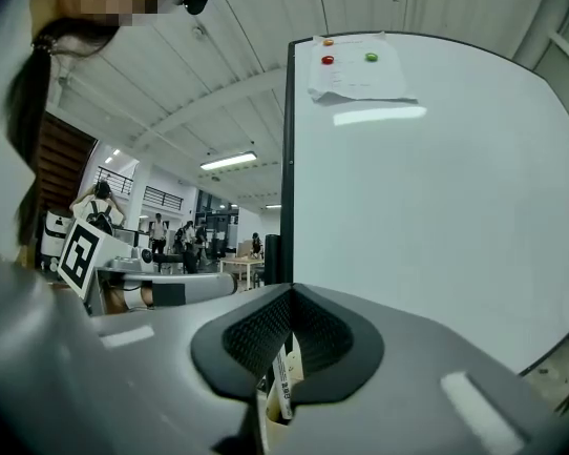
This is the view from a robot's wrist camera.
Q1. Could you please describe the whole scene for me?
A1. Grey gripper parts with dark textured fingertips fill the bottom of the view, and a large white board with a sheet of paper held up by colourful magnets stands on the right. On the left, there is a person with a dark ponytail close to the camera and a panel with a black-and-white pattern. Further back, several people and a table can be seen in a spacious room with a white ceiling and bright lights.

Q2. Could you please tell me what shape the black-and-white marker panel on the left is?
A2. The black-and-white marker panel is square, though it appears tilted.

Q3. Point (x=202, y=160) or point (x=385, y=181), farther from camera?
A3. Point (x=202, y=160)

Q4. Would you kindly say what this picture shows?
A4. The picture shows a wide-angle view from a gripper in a large indoor workspace, with a big white board on the right and several people in the background.

Q5. What's the camera's distance to the paper near (x=364, y=79), in mm? A rough figure will do.
A5. About 190 mm

